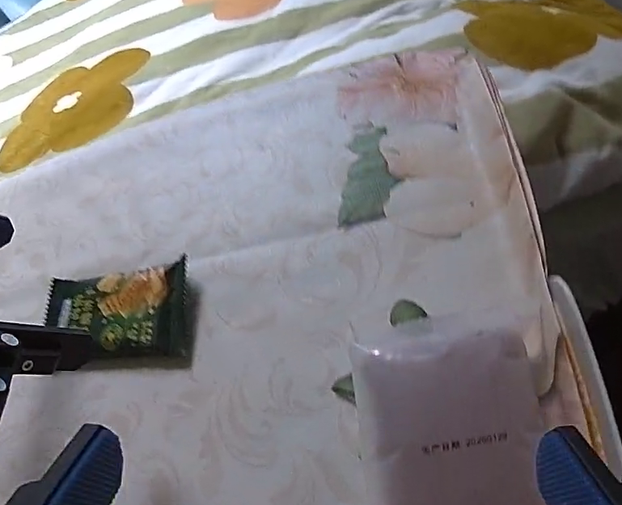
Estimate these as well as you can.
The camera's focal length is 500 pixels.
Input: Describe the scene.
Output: A pale, floral-patterned cloth covers a flat surface, with a small packet on the left and a pale plastic-wrapped package at the lower right. Behind it is striped fabric with large mustard-coloured flowers. Two dark blue ribbed gripper fingers show at the bottom corners.
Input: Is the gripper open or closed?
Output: The gripper is open.
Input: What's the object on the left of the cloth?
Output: A small dark green snack packet
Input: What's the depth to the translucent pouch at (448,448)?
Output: roughly 140mm
